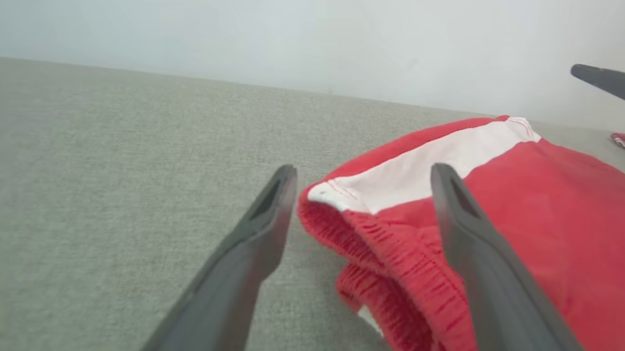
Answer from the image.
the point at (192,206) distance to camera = 7.4 inches
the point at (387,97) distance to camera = 22.1 inches
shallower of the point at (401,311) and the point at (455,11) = The point at (401,311)
